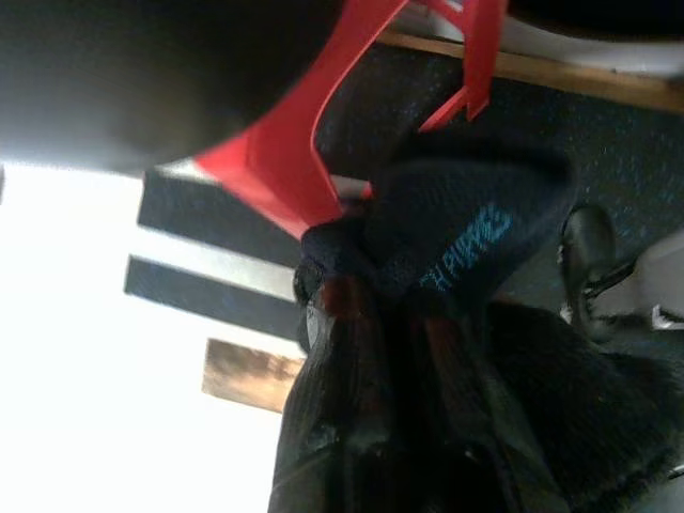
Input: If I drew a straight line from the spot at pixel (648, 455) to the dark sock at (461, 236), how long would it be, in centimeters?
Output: Roughly 6.0 centimeters in a straight line.
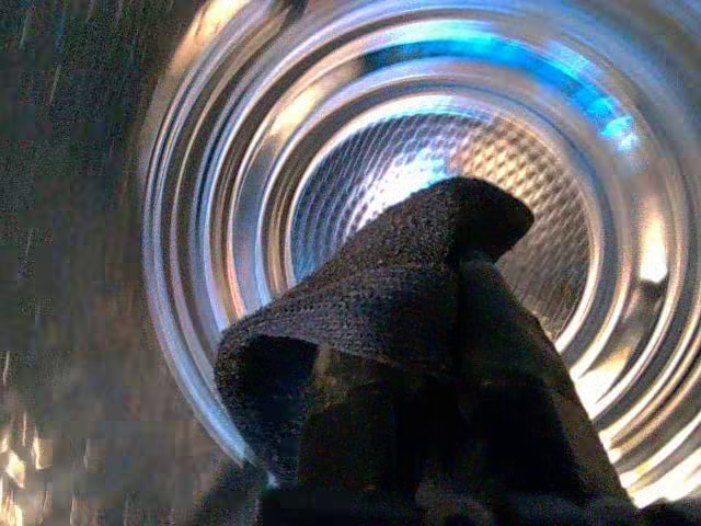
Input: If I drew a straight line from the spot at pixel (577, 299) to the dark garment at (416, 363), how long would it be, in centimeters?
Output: Roughly 41.4 centimeters in a straight line.
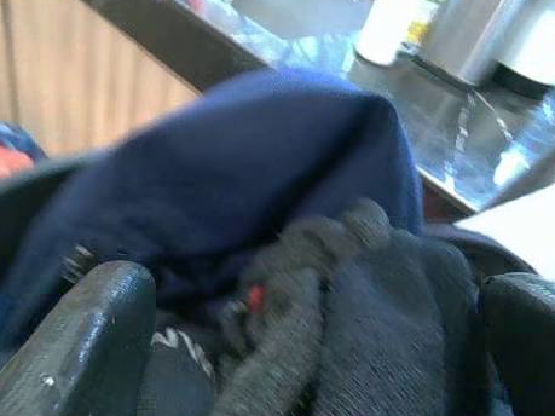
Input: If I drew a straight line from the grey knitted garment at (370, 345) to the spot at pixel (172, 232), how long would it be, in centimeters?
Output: Roughly 11.9 centimeters in a straight line.
